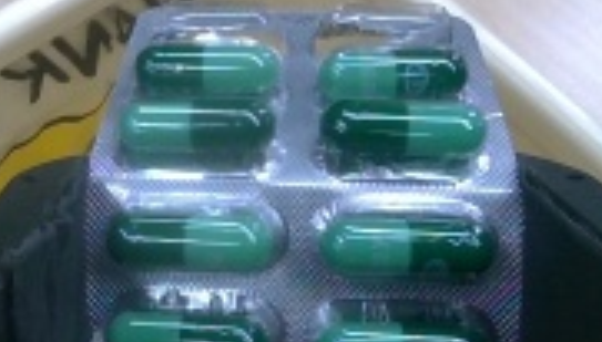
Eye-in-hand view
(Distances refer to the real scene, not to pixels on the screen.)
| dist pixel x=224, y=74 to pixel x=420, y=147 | 0.028 m |
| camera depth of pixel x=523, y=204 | 0.092 m |
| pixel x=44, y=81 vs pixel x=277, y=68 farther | pixel x=44, y=81 |
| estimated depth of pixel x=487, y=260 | 0.089 m |
